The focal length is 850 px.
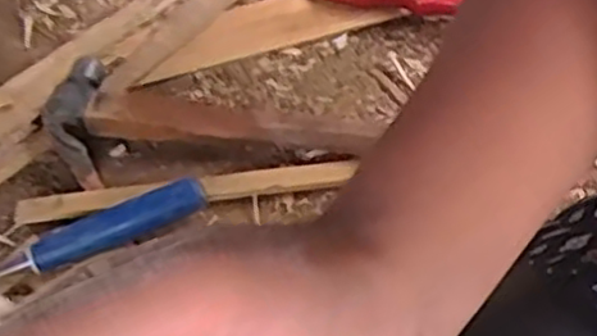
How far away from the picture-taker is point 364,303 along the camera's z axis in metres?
0.221

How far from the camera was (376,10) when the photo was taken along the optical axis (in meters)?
0.685

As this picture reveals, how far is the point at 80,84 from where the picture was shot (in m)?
0.625

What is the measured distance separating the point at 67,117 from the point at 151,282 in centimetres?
43.9

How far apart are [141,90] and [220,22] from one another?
0.096 m

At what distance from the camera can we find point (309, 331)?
20.7cm

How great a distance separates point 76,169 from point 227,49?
0.155 metres

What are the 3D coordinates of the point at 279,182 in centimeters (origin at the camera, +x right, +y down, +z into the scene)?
(-1.2, 1.0, 58.4)

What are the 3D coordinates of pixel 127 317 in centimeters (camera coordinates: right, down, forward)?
(-3.6, 3.2, 19.2)

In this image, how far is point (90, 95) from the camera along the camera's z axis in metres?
0.619

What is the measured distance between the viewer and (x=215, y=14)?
2.341 ft

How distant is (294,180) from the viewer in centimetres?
58.5

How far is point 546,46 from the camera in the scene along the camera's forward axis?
0.291 m

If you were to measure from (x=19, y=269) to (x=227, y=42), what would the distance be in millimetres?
241

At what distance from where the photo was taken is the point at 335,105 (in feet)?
2.078

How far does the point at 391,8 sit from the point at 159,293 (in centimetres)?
52.5

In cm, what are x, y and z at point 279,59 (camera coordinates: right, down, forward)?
(-1.4, -8.6, 67.2)
